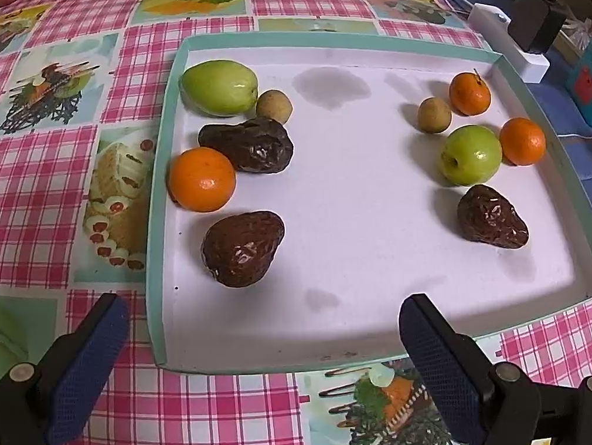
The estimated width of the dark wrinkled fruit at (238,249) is 1.3 inches.
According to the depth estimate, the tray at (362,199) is 8.4 inches from the camera.
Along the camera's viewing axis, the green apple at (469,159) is 7.7 inches out.
